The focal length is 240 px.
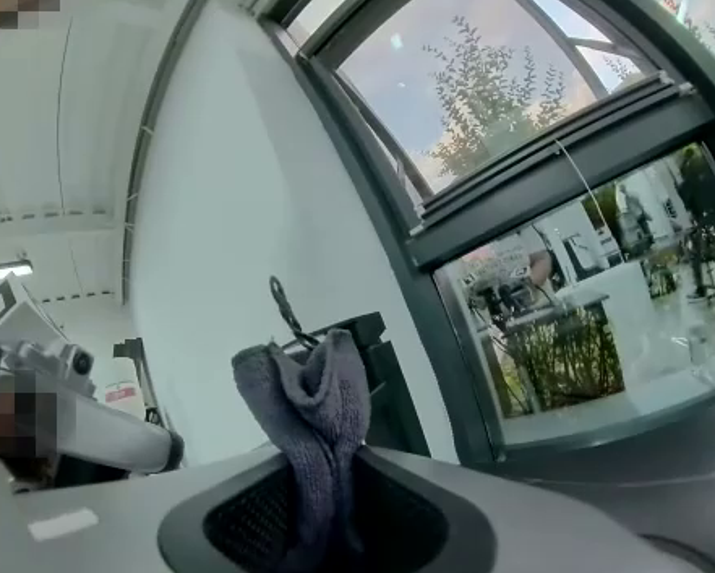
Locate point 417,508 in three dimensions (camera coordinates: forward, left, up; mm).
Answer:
(58, -21, -68)

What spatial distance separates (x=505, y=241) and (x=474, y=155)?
0.20 m

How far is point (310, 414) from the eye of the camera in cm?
8.4

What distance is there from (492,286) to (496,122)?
0.37 m

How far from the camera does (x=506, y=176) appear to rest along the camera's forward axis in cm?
42.6

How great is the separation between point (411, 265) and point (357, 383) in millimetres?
470

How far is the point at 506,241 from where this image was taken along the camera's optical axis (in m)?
0.51

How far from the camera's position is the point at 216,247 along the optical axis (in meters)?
0.57

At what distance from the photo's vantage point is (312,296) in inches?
14.23

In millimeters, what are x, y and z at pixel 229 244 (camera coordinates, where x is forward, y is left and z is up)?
(526, 293, 105)

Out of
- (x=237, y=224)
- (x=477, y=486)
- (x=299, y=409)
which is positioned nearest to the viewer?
(x=477, y=486)

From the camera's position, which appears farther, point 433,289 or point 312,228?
point 433,289

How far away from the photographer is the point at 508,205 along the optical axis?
43.8cm

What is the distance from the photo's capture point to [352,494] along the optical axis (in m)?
0.08

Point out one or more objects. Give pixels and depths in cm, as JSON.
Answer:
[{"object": "cloth", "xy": [305, 413], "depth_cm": 8.4}]

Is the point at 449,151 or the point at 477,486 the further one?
the point at 449,151

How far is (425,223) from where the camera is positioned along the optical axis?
53.3 cm

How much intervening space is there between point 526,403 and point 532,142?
603 mm
